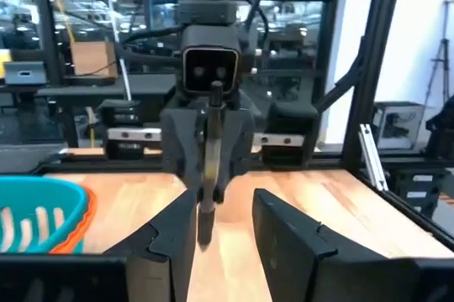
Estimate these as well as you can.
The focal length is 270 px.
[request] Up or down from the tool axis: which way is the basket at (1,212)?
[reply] down
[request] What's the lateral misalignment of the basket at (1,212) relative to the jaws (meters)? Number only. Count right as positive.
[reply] -0.293
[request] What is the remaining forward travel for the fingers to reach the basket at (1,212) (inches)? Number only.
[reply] 9.2
